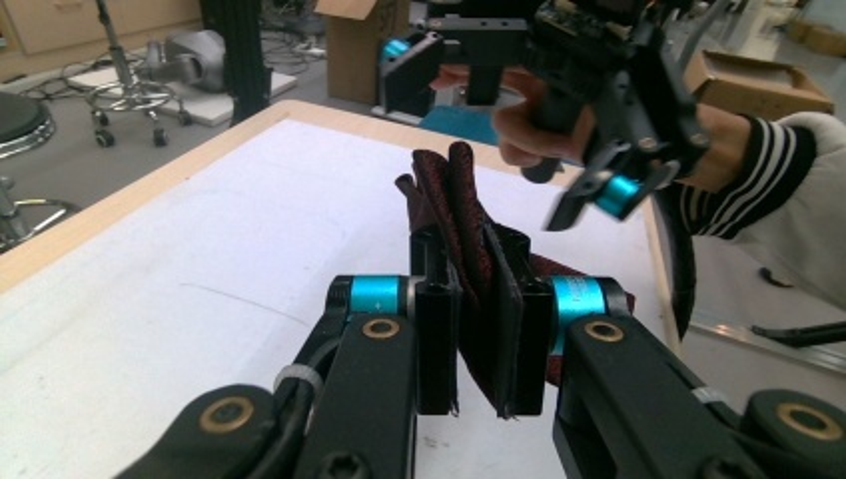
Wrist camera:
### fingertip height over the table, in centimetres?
19.7 cm

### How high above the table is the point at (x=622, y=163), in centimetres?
20.1 cm

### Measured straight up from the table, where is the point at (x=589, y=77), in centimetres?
21.7 cm

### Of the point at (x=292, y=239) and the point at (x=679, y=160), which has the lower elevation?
the point at (x=292, y=239)

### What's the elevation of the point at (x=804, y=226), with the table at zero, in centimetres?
14.3 cm

